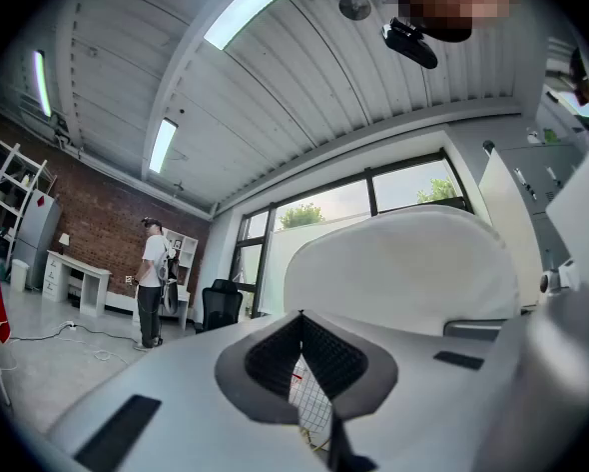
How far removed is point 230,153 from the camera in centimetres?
201.6

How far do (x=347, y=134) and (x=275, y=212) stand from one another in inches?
66.56

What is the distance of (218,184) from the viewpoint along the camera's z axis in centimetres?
275.0

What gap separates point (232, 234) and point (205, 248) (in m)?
1.11

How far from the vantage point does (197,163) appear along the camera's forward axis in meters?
2.19

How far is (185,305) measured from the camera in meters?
2.55

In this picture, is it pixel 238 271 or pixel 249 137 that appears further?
pixel 238 271

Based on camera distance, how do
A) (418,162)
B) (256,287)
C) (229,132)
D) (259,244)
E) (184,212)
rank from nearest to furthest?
1. (418,162)
2. (229,132)
3. (256,287)
4. (259,244)
5. (184,212)

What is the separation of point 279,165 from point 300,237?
3.856 ft

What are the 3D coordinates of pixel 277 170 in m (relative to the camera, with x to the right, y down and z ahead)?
(-0.278, -1.028, 2.244)

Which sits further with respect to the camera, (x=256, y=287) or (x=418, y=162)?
(x=256, y=287)

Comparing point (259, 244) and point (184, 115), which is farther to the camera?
point (259, 244)

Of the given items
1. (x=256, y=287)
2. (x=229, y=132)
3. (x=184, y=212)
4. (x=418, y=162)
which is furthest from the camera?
(x=184, y=212)

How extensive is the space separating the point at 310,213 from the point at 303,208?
0.18m

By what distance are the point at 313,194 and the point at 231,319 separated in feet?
6.74

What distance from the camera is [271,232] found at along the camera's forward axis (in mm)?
2527

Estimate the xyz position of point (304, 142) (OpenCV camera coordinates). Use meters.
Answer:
(0.130, -1.221, 1.775)

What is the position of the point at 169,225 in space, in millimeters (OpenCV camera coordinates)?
(-2812, -234, 2834)

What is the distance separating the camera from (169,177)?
2507 millimetres

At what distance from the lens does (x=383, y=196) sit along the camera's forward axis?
151.1 cm

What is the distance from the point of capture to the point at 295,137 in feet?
5.62

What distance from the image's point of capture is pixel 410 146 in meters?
1.23

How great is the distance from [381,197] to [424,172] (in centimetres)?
59.3
